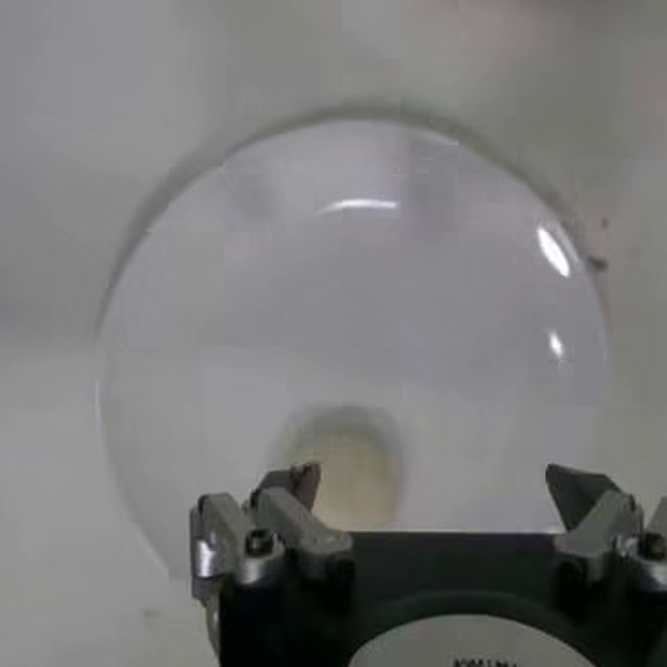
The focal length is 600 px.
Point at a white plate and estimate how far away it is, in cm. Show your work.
Location: (354, 290)
Opposite edges: (104, 366), (598, 304)
Span in the image = sqrt((598 - 104)^2 + (366 - 304)^2) = 498 px
True span: about 32.7 cm
Distance from the camera = focal length * true span / span in the image = 600 * 32.7 / 498 = 39.4 cm
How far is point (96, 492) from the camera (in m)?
0.36
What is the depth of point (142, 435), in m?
0.35
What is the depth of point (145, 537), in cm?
35.5
